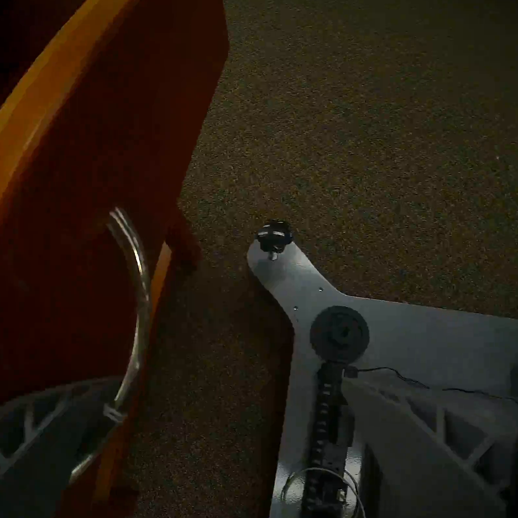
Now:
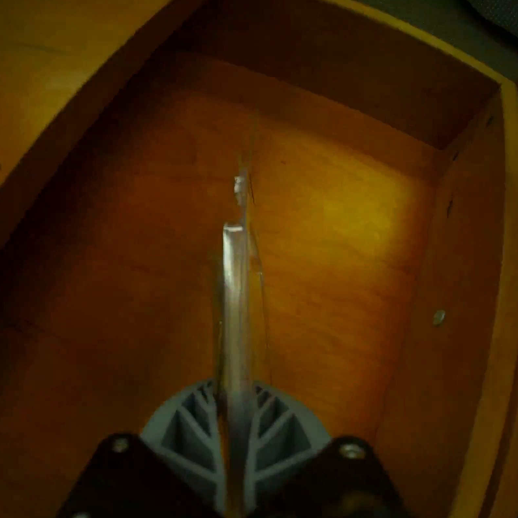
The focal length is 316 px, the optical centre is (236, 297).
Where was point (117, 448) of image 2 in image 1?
on the gripper
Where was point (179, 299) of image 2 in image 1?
out of view
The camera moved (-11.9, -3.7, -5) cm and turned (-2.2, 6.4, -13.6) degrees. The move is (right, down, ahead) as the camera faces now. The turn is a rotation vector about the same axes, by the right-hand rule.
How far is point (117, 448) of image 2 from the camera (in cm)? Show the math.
In image 1: it moves with the camera, so can't triangulate
Depth: about 7.9 cm
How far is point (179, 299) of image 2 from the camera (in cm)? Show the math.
In image 1: out of view, so can't triangulate
Depth: about 18.9 cm
